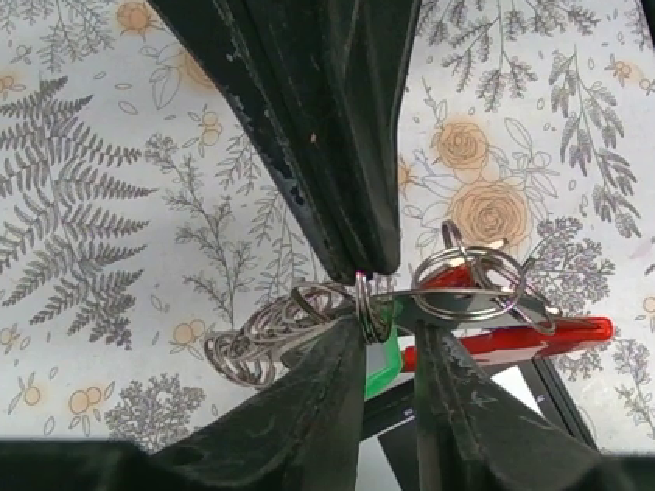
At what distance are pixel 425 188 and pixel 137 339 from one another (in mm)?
164

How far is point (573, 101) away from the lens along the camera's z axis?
1.137 feet

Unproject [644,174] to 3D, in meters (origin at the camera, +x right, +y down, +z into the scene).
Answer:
(0.165, -0.037, 0.332)

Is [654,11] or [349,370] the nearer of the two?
[349,370]

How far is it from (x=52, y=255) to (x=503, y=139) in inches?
9.54

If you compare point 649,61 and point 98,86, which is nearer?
point 649,61

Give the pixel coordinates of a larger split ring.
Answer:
(476,277)

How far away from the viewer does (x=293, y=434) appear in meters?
0.084

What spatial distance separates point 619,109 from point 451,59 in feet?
0.308

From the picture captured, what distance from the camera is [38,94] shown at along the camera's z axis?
38.4cm

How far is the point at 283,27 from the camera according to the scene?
99mm

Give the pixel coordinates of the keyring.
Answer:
(518, 336)

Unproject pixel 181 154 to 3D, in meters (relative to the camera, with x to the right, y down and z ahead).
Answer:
(-0.076, -0.048, 0.366)

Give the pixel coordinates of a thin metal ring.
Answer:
(361, 303)

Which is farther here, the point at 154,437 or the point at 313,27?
the point at 154,437

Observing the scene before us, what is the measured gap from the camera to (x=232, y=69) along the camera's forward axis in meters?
0.104

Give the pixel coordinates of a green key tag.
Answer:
[383,358]

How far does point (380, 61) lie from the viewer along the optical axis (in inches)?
5.07

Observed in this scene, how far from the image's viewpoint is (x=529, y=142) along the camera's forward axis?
1.129 ft

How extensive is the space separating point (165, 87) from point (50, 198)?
0.084 metres

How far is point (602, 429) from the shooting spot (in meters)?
0.305
